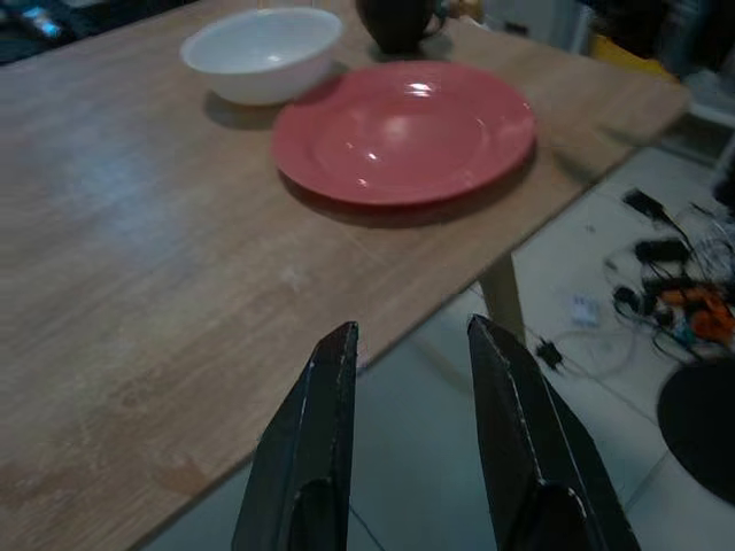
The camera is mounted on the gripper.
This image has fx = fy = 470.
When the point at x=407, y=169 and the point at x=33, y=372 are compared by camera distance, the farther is the point at x=407, y=169.
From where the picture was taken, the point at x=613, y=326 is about 39 inches away.
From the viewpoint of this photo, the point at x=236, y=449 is 8 inches away.
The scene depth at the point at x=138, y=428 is 8 inches.
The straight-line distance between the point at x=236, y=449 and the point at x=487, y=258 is 6 inches.
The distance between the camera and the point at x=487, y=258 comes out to 11 inches.
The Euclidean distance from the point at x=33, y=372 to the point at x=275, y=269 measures 5 inches.
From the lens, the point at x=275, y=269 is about 11 inches away.
